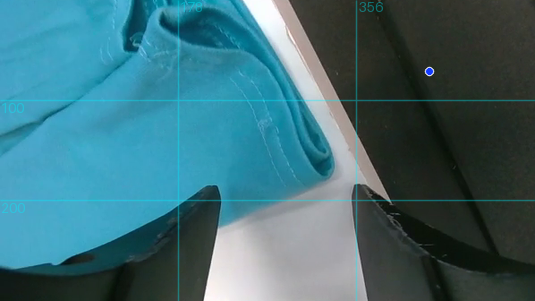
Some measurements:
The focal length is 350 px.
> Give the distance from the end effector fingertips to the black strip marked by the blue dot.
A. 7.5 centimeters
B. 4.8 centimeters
A
